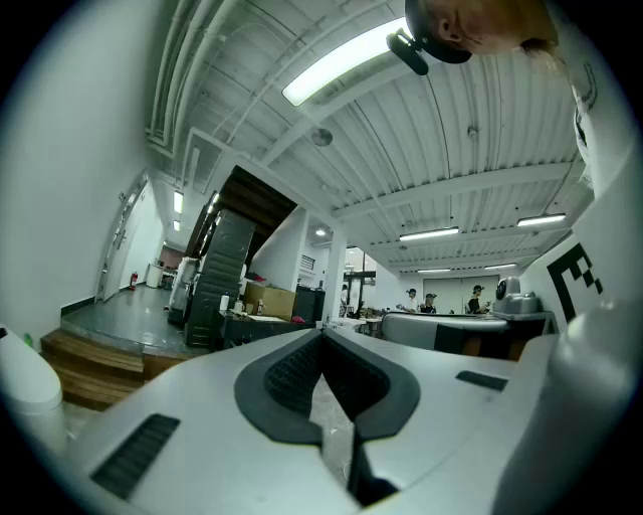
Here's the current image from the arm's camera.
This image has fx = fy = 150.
Prompt: How far from the camera would you say the spot at (317, 304) is, in meters? Digits only.
Response: 3.08

Prompt: Pick the farther one: the spot at (259, 312) or the spot at (222, 197).
Response: spot at (222, 197)

Prompt: Could you estimate how far the spot at (260, 243) is from the camera, in meters? Digits only.
Response: 3.25

